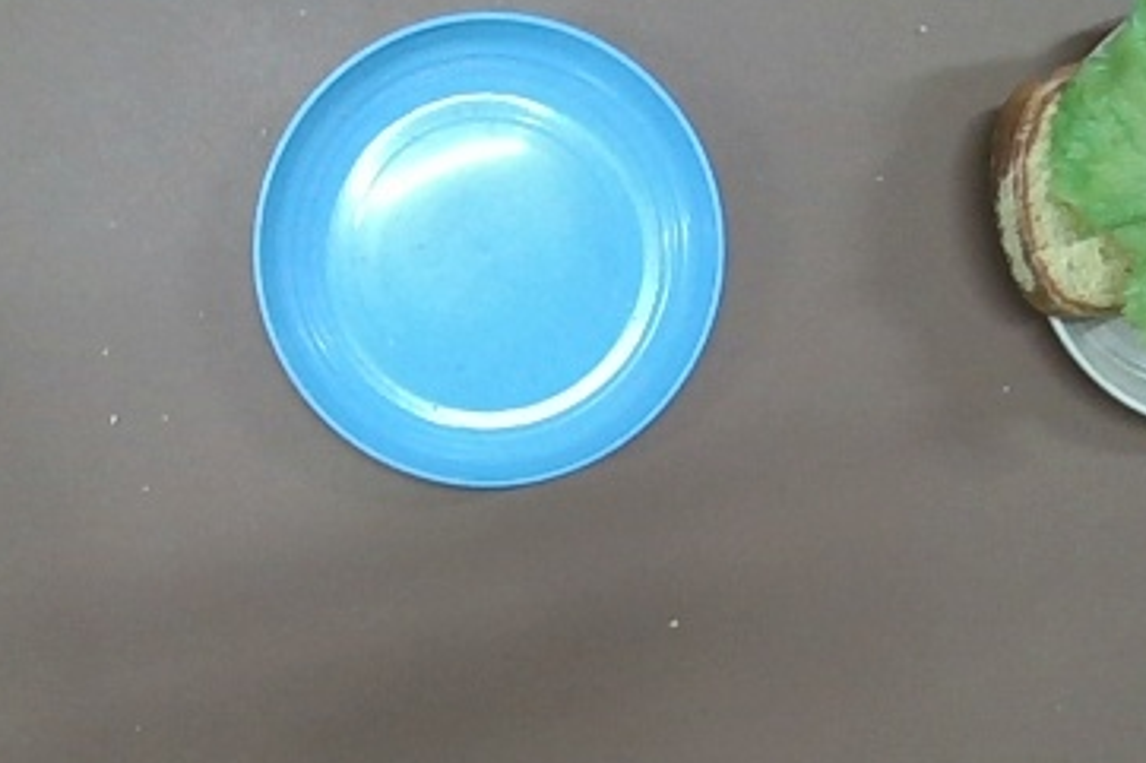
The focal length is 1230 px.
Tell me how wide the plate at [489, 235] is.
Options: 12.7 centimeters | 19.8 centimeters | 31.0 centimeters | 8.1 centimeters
19.8 centimeters
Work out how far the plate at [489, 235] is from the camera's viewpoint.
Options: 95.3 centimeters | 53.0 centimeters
53.0 centimeters
